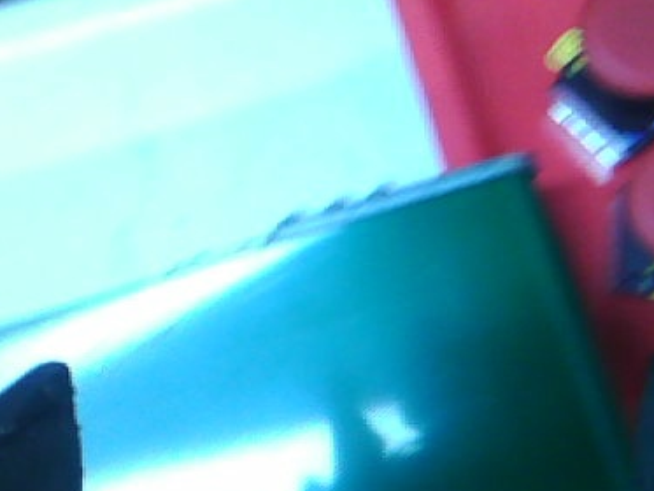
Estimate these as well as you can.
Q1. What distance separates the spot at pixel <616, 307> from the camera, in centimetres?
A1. 29.7 centimetres

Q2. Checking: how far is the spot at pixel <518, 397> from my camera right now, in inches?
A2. 9.1 inches

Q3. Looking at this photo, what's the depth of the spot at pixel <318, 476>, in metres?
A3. 0.236 metres

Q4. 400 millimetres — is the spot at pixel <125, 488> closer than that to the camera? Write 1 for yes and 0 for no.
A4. 1

